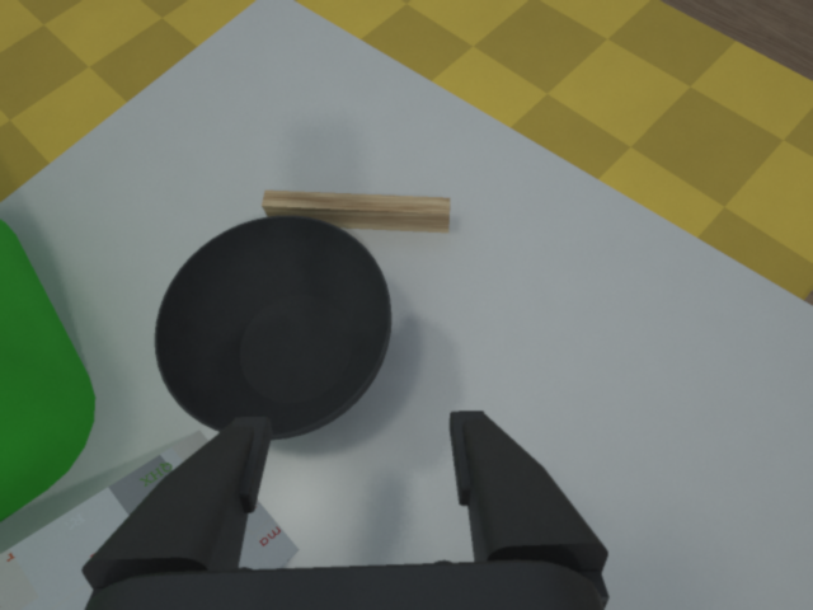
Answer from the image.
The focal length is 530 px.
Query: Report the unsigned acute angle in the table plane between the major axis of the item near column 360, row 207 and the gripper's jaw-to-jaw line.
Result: About 7°
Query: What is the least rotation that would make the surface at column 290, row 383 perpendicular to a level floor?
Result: About 90°
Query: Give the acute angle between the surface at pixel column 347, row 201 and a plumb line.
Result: About 90°
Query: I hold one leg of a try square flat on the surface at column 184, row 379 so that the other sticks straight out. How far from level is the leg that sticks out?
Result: About 19°
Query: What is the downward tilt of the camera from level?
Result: About 67°
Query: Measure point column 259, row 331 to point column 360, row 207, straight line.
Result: About 77 millimeters
